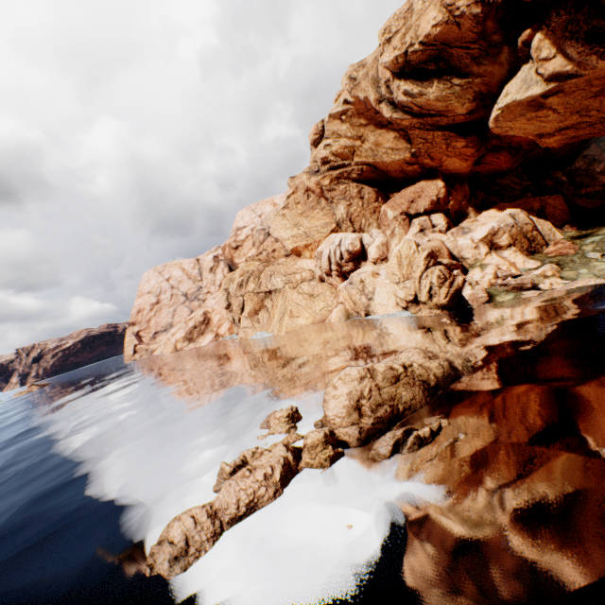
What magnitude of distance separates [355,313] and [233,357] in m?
18.7

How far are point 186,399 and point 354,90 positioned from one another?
136 feet

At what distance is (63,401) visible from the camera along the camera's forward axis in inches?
1953

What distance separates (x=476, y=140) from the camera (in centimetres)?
3575

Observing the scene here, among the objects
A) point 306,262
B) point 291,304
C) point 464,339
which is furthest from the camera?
point 306,262

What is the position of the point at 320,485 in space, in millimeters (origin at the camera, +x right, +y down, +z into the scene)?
(665, 6600, 10914)

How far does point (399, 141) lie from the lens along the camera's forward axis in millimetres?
41125

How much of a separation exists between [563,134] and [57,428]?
59001 millimetres

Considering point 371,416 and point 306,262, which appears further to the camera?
point 306,262

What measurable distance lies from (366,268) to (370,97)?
21.3m

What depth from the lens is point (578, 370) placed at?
1338 centimetres

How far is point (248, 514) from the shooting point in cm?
1047

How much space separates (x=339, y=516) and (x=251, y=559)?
110 inches

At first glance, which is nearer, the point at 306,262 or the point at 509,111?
the point at 509,111

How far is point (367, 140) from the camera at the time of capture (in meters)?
44.6

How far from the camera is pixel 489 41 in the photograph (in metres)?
25.8

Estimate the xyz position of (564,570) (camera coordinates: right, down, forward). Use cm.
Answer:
(539, 550, 621)

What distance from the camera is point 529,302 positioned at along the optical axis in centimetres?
2595

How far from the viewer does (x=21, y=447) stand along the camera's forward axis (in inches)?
1129

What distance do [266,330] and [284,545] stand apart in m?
48.2

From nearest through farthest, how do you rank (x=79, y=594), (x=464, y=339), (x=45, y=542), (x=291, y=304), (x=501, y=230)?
(x=79, y=594) < (x=45, y=542) < (x=464, y=339) < (x=501, y=230) < (x=291, y=304)

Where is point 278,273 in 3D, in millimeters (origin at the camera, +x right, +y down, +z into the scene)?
(-4906, -5868, 61562)

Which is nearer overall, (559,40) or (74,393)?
(559,40)
